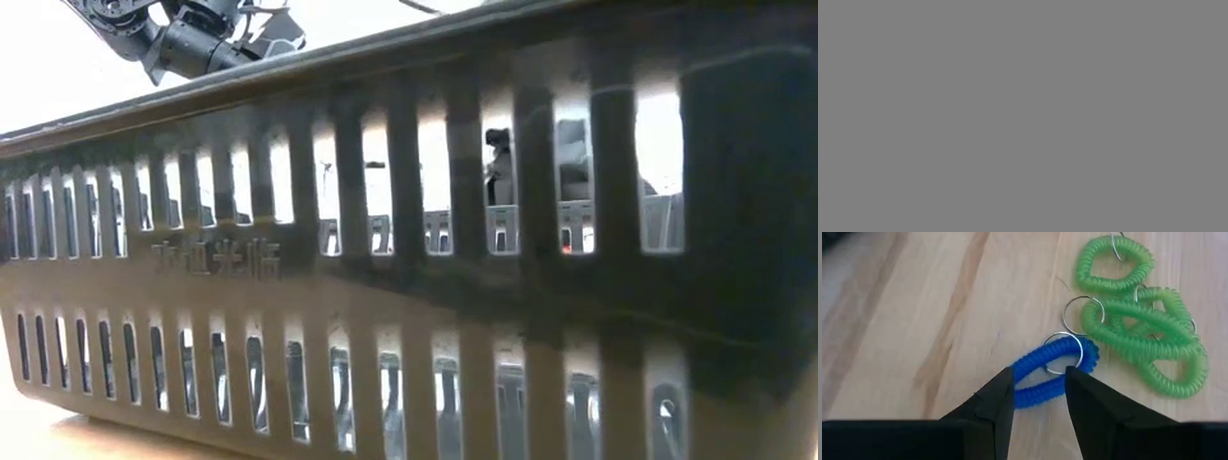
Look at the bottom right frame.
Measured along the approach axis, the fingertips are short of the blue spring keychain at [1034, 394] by 0.006 metres.
